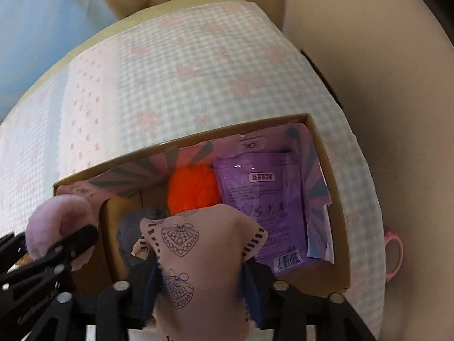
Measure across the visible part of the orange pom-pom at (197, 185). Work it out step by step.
Actual size: about 5.4 cm
Edge pixels: (168, 193), (216, 181)
Size in the image = sqrt((216 - 168)^2 + (193 - 181)^2) = 49 px
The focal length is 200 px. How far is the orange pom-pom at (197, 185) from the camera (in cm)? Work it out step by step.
Distance = focal length * actual size / size in the image = 200 * 5.4 / 49 = 22.0 cm
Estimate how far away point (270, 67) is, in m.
0.26
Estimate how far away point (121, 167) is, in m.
0.19
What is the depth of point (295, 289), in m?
0.07
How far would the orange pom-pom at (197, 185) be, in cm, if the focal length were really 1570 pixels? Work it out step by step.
Distance = focal length * actual size / size in the image = 1570 * 5.4 / 49 = 173.0 cm
